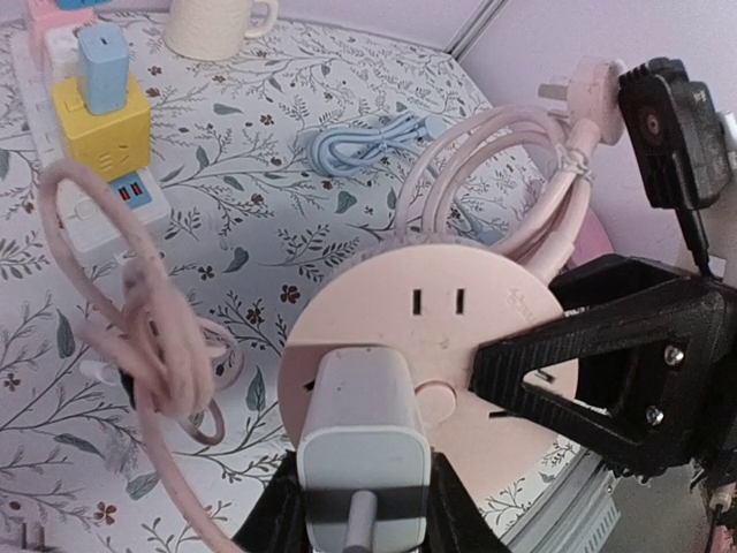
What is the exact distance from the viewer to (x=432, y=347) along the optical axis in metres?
0.124

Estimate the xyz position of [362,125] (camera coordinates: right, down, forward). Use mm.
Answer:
(-3, -179, 459)

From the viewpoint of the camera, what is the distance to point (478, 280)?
0.389ft

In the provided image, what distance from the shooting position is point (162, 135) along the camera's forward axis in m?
0.318

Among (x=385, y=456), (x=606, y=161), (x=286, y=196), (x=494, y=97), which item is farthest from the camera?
(x=494, y=97)

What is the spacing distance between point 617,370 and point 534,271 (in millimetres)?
51

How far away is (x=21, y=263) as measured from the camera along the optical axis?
20.9cm

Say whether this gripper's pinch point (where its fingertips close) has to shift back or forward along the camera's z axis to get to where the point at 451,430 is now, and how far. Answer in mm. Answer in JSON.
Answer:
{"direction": "forward", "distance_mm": 36}

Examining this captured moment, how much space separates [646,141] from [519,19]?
743 millimetres

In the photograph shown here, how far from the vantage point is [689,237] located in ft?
0.369

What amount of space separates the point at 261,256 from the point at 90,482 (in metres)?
0.214

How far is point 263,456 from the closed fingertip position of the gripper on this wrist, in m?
0.177

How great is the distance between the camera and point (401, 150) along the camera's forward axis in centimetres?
46.9

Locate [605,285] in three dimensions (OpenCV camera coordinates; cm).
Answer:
(9.5, 0.6, 13.5)

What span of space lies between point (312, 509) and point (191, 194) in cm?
29.2

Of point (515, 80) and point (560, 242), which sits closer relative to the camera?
point (560, 242)

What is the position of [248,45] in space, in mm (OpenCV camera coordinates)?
(-151, -292, 437)

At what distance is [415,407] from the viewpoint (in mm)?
84

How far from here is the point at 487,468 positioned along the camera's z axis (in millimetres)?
131

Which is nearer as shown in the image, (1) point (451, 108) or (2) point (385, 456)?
(2) point (385, 456)

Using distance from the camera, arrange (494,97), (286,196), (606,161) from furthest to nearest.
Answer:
1. (494,97)
2. (606,161)
3. (286,196)

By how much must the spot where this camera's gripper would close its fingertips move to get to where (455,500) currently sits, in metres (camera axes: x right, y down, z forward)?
(0.018, -0.006, -0.026)

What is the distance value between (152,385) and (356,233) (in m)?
0.275

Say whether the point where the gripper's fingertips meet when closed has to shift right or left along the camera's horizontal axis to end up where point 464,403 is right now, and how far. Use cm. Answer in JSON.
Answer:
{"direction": "right", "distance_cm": 3.4}

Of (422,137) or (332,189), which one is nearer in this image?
(332,189)

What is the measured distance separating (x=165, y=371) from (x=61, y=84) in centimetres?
22.2

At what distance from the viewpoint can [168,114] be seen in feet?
1.084
